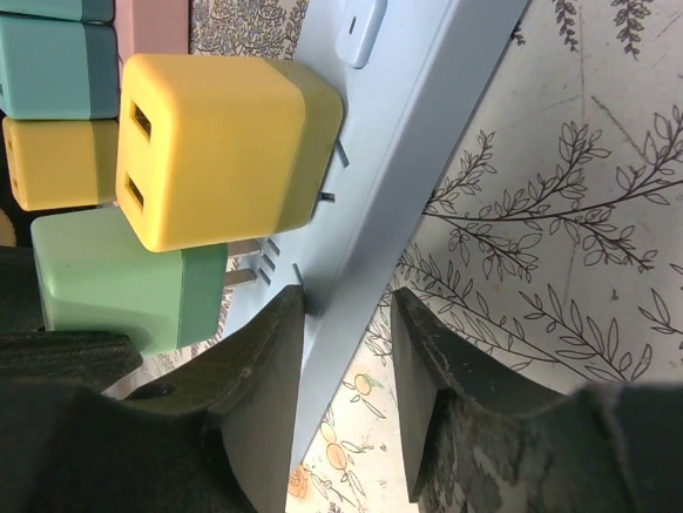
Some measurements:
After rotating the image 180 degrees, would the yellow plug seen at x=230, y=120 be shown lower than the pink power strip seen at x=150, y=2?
No
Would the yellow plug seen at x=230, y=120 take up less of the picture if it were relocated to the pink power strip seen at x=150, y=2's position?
Yes
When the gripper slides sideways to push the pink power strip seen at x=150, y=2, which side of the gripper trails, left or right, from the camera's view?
Right
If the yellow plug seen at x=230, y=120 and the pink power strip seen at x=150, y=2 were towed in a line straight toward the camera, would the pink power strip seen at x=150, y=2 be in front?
No
